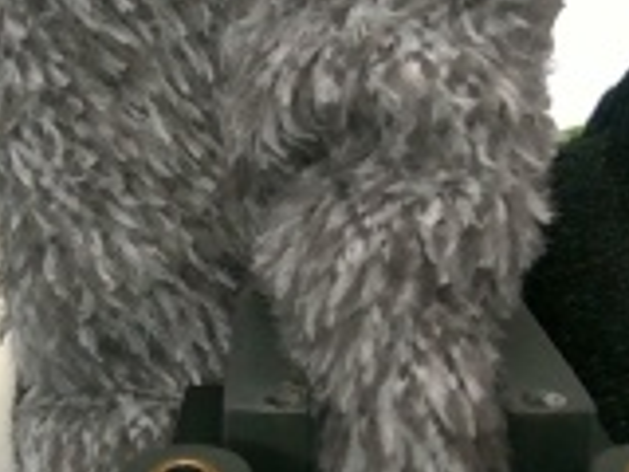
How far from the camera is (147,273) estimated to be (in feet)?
0.326

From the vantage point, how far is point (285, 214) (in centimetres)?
8.7

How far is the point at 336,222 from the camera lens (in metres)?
0.082

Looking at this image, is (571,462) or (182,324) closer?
(571,462)

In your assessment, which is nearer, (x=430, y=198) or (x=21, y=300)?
(x=430, y=198)

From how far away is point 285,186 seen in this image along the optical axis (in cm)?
8.8

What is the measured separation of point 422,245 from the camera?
0.259ft

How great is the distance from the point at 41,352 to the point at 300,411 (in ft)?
0.135

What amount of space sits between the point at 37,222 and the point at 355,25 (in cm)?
4.2

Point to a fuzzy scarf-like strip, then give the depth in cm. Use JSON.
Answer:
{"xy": [257, 116], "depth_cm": 8.8}

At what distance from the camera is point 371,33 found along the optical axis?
0.082 metres

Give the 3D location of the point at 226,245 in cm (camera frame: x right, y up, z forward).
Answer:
(-1.0, -0.1, 10.0)

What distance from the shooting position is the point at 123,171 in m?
0.097

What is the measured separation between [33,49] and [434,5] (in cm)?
4.4

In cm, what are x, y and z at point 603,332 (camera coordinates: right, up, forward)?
(4.3, -1.4, 12.6)

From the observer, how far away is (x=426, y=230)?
7.9 cm
